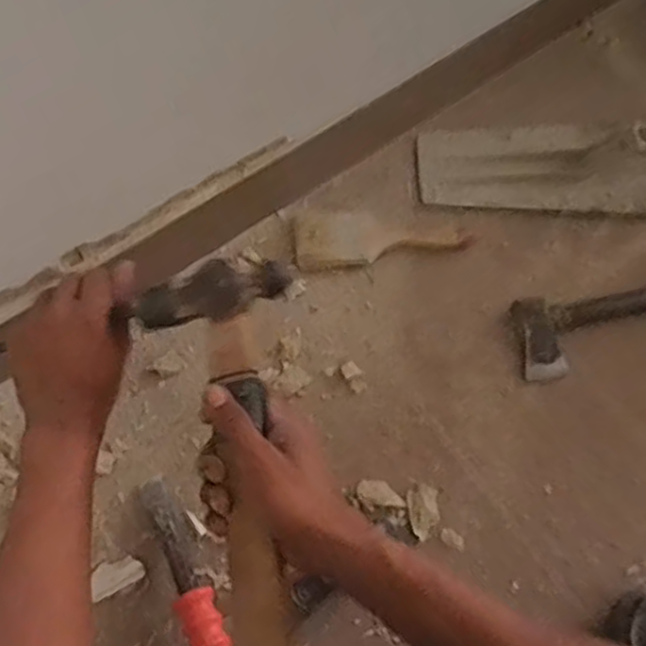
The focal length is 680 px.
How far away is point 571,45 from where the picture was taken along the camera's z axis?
2.956ft

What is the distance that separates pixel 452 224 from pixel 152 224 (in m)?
0.301

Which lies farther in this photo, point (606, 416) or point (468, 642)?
point (606, 416)

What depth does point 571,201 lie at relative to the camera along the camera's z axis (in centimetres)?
72.6

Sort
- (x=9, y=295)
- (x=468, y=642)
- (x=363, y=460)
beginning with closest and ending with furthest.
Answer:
(x=468, y=642)
(x=9, y=295)
(x=363, y=460)

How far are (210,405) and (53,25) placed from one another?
1.515 ft

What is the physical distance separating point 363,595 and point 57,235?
20.55 inches

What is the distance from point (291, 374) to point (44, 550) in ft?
0.968

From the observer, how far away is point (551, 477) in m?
0.627

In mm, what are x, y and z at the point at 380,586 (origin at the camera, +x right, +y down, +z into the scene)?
(34, 160, 417)

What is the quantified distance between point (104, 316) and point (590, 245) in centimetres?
49.6

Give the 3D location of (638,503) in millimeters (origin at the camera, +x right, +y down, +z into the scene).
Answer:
(272, 157, 615)

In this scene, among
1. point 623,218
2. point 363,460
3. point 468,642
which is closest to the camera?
point 468,642

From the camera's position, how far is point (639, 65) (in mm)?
871

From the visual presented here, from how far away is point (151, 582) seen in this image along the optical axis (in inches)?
22.22

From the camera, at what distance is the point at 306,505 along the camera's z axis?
0.409m

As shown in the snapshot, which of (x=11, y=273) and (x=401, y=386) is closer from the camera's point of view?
(x=401, y=386)

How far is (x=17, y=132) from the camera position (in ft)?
2.283

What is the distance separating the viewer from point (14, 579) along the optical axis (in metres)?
0.360

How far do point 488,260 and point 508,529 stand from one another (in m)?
0.256

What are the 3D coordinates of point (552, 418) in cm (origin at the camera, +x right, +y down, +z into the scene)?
(21.0, 8.8, 64.9)

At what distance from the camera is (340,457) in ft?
1.996
